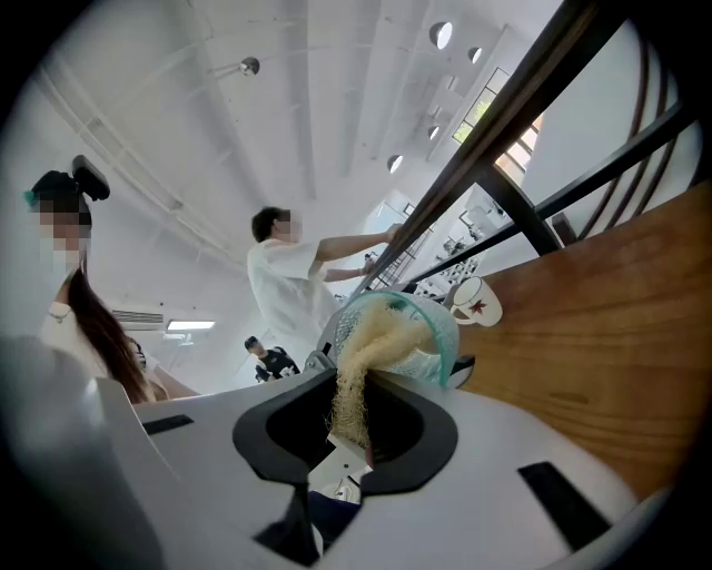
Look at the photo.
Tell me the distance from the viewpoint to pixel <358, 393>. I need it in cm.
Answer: roughly 9 centimeters
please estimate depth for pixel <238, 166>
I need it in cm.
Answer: roughly 210 centimeters
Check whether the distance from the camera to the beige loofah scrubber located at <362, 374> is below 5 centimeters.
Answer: no
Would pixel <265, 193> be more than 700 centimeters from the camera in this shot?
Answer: no
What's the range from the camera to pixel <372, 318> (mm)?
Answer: roughly 106 millimeters
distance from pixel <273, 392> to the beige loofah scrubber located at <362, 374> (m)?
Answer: roughly 0.05 meters
